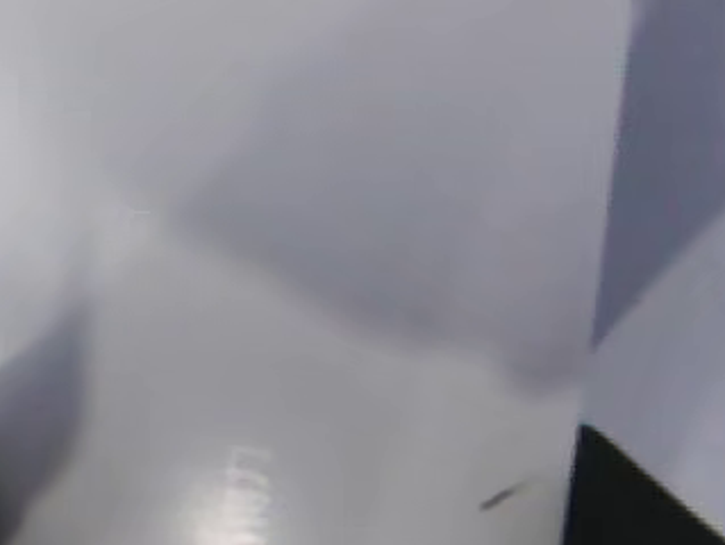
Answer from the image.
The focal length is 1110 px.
Depth estimate for the eraser at 264,210, please.
3.7 inches.
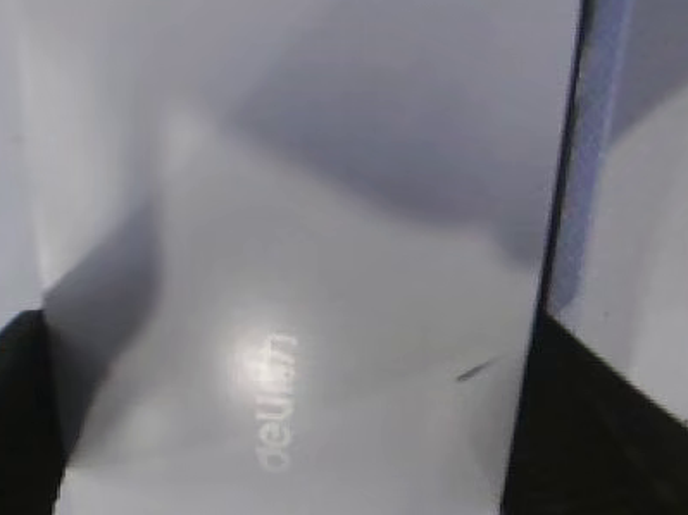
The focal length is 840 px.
Depth estimate for the eraser at 299,147, please.
3.7 inches.
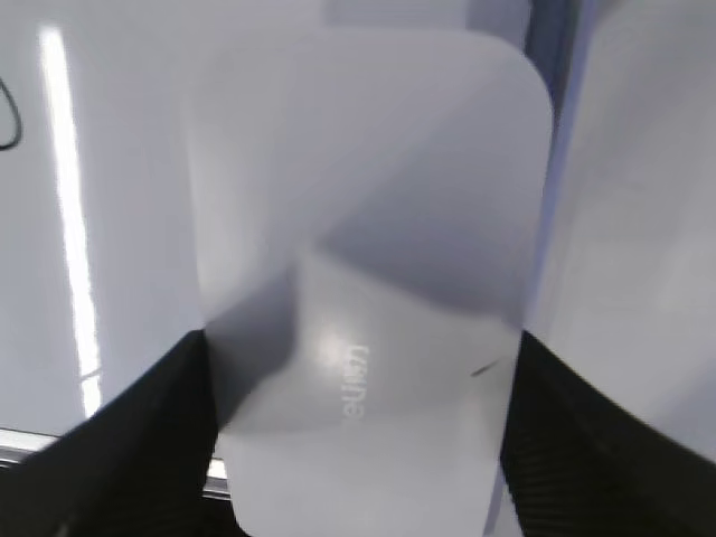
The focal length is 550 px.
Depth estimate for point 634,203, please.
7.8 inches.
